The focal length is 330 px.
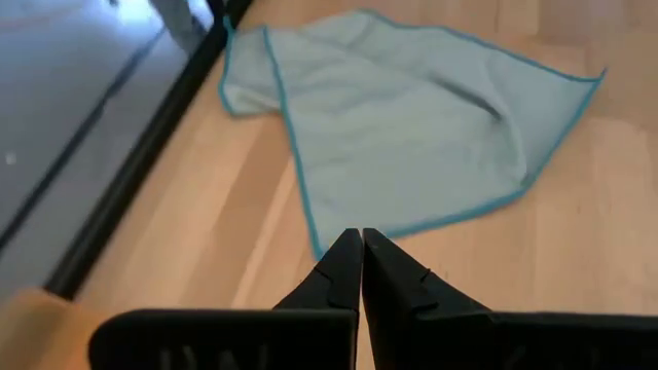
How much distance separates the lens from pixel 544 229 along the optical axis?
275 mm

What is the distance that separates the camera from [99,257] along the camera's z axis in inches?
12.47

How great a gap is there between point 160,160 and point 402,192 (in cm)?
25.9

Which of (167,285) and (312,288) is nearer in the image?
(312,288)

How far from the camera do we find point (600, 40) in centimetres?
35.4

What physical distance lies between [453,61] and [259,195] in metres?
0.253

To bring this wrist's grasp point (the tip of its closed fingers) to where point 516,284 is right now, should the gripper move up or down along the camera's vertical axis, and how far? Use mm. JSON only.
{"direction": "down", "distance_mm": 55}

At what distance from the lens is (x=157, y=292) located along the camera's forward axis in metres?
0.292

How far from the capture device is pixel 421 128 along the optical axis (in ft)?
1.102

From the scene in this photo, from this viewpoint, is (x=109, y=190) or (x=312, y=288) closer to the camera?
(x=312, y=288)

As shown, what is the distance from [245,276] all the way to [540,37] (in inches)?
15.77

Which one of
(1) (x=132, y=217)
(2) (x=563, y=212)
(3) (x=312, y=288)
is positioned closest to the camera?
(3) (x=312, y=288)

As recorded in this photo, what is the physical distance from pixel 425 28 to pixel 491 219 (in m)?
0.243

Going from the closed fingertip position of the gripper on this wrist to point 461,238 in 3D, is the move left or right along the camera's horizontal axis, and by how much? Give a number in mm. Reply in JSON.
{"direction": "right", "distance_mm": 99}

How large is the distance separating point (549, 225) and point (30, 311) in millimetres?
450

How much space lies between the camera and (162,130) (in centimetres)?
36.9

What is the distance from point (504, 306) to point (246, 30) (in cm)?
43.5

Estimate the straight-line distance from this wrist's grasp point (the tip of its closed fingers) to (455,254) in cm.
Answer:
19.3

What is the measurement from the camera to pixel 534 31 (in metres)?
0.372

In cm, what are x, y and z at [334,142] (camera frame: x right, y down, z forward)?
(0.3, -4.7, 33.8)

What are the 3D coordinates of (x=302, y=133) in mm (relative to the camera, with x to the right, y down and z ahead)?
(-30, -58, 346)

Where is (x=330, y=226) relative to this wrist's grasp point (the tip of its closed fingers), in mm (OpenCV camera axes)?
(-11, 15, 191)

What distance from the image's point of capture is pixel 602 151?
0.983 ft

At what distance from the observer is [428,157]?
0.321 meters

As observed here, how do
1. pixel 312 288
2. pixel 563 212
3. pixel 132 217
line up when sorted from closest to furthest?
pixel 312 288 < pixel 563 212 < pixel 132 217

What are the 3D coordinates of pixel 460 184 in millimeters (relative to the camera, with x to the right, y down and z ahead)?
(117, -4, 304)

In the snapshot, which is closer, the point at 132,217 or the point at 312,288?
the point at 312,288
